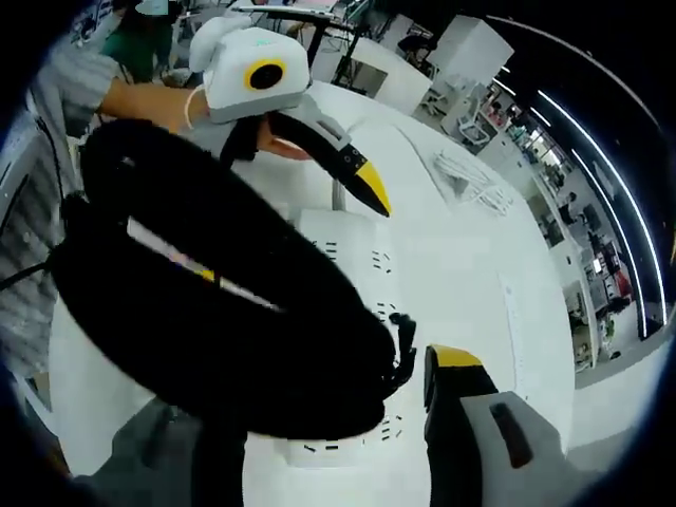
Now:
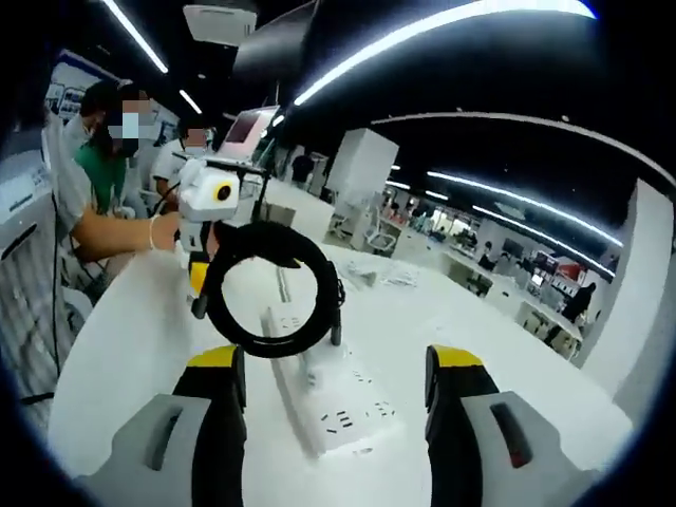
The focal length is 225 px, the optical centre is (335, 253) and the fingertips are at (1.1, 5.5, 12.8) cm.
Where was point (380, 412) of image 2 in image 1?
[383, 435]
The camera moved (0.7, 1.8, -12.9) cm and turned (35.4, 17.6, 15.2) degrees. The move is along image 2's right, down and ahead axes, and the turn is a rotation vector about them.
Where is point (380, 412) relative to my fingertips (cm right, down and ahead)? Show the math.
Same point in image 1: (383, 435)
Lens distortion: too large to triangulate
Estimated depth ~ 16.2 cm
Right of the camera ~ 4.0 cm
Down from the camera ~ 14.3 cm
From the fingertips = (right, down, depth) - fingertips = (4.0, 14.3, 16.2) - (1.1, 5.5, 12.8) = (2.9, 8.8, 3.4) cm
Between the fingers? no
